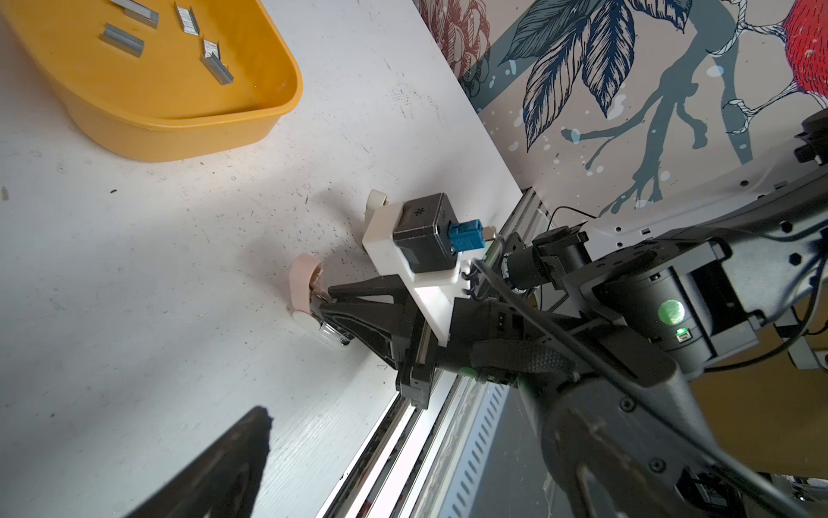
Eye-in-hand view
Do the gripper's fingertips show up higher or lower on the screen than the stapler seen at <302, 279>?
lower
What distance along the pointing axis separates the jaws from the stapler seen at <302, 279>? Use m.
0.118m
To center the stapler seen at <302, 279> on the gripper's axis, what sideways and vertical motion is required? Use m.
0.076m to the left, 0.022m down
